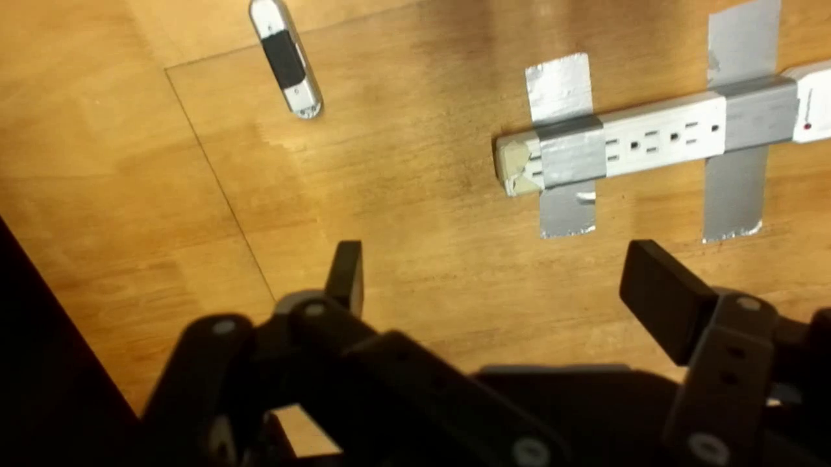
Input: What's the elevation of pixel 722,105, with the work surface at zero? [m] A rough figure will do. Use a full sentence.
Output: Pixel 722,105 is 0.02 meters above the work surface.
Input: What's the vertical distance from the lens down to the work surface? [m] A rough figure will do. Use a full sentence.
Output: The lens's height over the work surface is 0.39 meters.
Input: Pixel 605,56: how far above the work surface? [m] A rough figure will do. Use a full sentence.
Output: Relative to the work surface, the height of pixel 605,56 is 0.00 meters.
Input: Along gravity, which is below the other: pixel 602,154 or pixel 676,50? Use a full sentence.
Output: Of pixel 602,154 and pixel 676,50, pixel 676,50 is lower.
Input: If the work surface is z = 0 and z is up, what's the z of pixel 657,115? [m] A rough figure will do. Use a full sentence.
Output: Relative to the work surface, the height of pixel 657,115 is 0.02 meters.
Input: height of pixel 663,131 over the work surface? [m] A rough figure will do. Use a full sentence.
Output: Measured up from the work surface, pixel 663,131 is at 0.02 meters.
